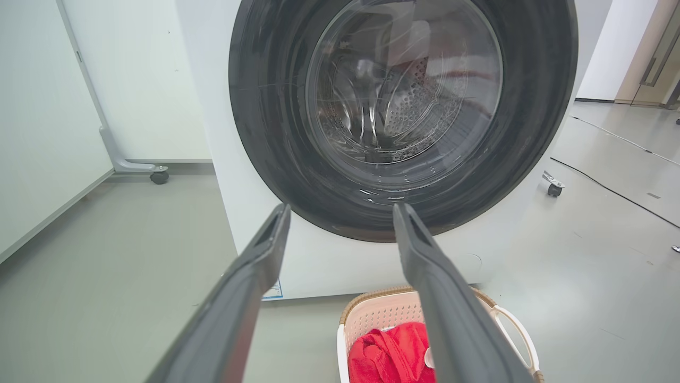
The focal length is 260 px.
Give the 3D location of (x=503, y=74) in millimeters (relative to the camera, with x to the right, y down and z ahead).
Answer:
(235, -188, 368)

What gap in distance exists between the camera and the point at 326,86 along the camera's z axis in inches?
15.10

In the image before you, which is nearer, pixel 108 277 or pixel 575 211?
pixel 108 277

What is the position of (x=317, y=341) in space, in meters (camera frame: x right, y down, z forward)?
(-0.046, 0.262, 0.493)

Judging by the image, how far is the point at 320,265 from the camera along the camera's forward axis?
540 mm

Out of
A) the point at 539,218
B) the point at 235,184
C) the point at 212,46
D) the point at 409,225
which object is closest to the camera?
the point at 409,225

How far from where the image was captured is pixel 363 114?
422 millimetres

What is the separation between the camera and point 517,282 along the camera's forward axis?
64.7cm

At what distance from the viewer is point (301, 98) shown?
369 millimetres

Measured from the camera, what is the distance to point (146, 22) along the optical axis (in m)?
0.699

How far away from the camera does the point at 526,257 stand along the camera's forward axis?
726 millimetres

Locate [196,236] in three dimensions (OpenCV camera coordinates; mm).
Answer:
(-378, 87, 672)

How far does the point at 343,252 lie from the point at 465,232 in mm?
257

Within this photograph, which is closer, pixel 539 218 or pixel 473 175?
pixel 473 175

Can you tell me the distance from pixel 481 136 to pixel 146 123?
1007mm

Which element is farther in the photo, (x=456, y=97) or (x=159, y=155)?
(x=159, y=155)

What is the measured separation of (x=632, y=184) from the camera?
119.9 cm

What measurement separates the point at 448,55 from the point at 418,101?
76mm

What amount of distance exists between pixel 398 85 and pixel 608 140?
2.251m

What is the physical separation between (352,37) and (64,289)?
2.422ft

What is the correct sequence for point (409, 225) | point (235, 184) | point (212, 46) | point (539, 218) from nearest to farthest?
point (409, 225) < point (212, 46) < point (235, 184) < point (539, 218)

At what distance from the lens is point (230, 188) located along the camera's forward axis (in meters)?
0.439

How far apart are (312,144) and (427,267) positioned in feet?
1.145
